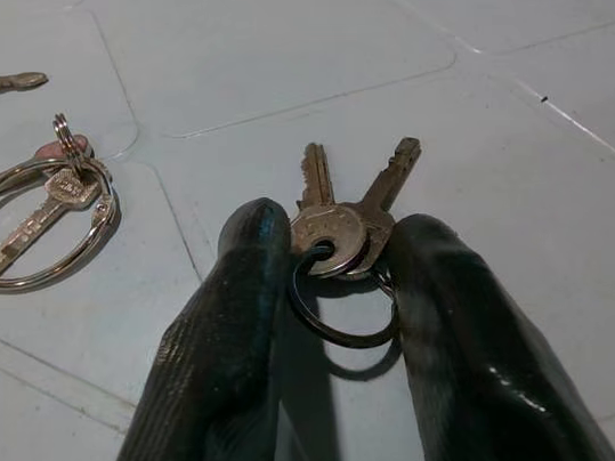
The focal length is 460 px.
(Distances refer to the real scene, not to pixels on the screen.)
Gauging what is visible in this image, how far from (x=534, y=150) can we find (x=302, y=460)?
102mm

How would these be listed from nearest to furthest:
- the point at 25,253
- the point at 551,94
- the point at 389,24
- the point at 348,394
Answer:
the point at 348,394 → the point at 25,253 → the point at 551,94 → the point at 389,24

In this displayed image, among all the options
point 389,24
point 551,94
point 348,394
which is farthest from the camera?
point 389,24

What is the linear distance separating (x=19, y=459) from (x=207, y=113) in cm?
10.2

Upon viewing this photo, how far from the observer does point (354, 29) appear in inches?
6.86

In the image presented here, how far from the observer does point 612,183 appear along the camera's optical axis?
0.121 m

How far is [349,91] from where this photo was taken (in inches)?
5.90

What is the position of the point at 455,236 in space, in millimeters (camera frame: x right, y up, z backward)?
(31, -1, -96)

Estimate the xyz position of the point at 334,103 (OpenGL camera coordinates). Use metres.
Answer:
(0.009, 0.041, -0.146)

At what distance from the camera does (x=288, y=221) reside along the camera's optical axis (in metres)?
0.107

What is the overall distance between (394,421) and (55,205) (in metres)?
0.100

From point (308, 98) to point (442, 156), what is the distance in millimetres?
48

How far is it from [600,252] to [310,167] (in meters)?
0.075

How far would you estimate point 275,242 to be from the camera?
0.306 feet

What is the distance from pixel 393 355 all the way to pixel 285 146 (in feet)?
0.222

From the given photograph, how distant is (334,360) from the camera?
3.68 inches

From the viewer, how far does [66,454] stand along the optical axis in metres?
0.085

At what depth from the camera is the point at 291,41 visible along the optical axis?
0.171 metres

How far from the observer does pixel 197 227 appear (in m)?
0.116

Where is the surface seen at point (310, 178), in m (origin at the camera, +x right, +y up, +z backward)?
(0.001, 0.014, -0.123)

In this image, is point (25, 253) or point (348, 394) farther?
point (25, 253)

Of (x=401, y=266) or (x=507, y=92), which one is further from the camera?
(x=507, y=92)

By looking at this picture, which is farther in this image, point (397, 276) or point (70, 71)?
point (70, 71)
